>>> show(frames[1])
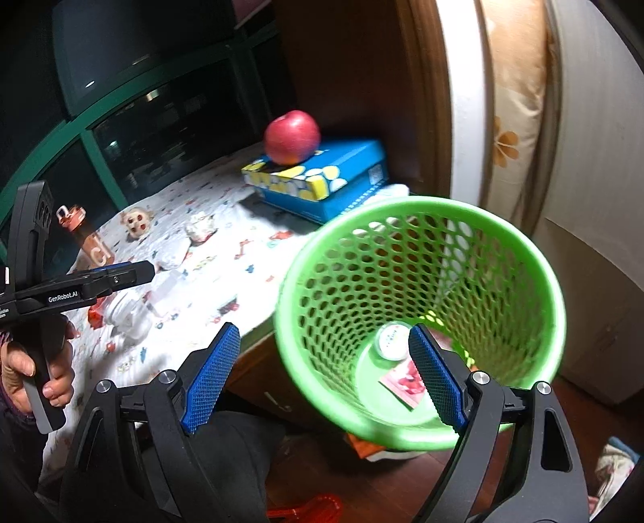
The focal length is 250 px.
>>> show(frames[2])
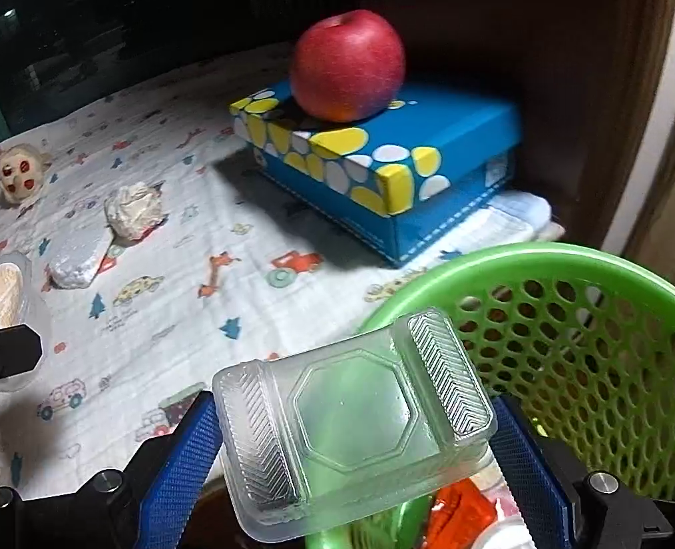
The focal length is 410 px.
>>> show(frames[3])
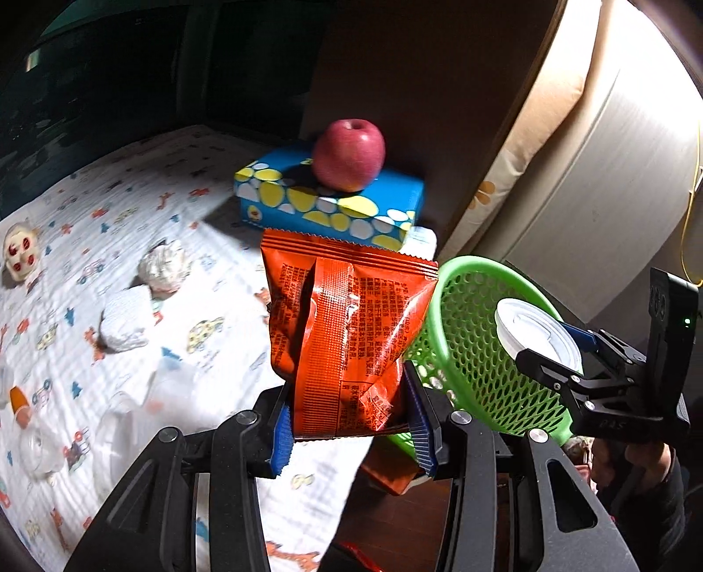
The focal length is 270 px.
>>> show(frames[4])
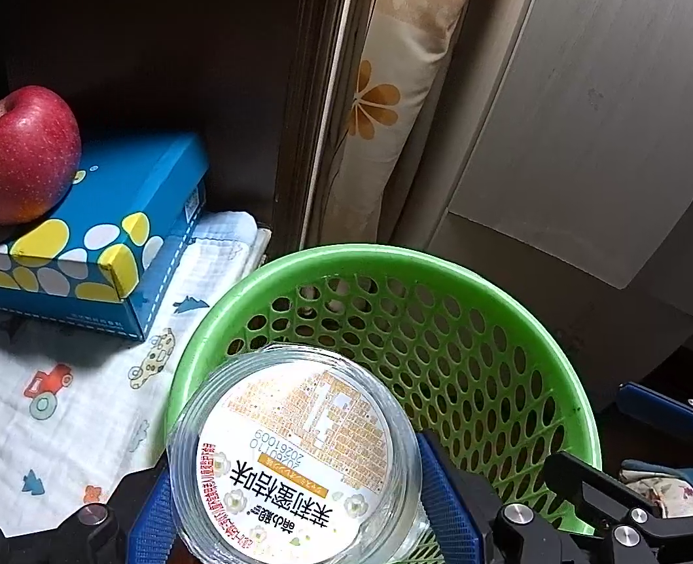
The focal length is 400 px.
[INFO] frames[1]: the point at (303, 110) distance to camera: 0.474m
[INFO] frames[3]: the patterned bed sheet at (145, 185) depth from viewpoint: 0.368m
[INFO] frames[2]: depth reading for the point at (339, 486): 0.096m
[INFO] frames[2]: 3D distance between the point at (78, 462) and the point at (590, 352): 0.375m
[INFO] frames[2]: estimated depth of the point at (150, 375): 0.266m
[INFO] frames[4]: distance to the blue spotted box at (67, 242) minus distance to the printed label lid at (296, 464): 0.099m
